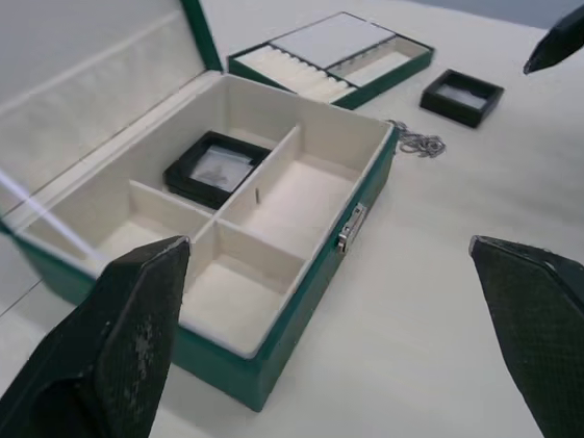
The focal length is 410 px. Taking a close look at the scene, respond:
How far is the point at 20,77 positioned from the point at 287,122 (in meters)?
0.202

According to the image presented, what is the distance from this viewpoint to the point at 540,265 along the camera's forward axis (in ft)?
0.250

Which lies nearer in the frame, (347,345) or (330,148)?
(347,345)

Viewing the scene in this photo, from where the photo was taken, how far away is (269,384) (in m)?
0.227

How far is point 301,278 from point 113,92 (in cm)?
20.2

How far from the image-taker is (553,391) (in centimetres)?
7.1

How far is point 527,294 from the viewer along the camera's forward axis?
0.258 ft

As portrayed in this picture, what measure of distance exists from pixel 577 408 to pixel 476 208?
0.997ft

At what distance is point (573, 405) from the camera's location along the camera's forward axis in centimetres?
6.7

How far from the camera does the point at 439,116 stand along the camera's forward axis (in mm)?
439

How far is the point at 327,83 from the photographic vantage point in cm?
44.3

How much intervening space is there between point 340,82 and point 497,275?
15.37 inches

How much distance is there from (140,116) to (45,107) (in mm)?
75

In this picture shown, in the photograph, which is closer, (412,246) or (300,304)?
(300,304)

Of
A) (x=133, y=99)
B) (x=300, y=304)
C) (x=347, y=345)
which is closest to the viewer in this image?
(x=300, y=304)

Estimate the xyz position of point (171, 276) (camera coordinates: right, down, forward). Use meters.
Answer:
(-0.026, 0.012, 0.089)

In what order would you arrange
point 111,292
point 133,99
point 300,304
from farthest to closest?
point 133,99, point 300,304, point 111,292

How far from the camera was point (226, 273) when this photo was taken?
0.950 ft

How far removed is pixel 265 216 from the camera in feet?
1.093

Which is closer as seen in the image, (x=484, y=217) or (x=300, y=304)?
(x=300, y=304)

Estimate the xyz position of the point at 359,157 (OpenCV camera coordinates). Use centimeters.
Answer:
(5.9, -5.3, 35.4)

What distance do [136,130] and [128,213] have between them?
0.065 meters

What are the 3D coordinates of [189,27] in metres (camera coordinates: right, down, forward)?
(-0.088, -0.166, 0.349)
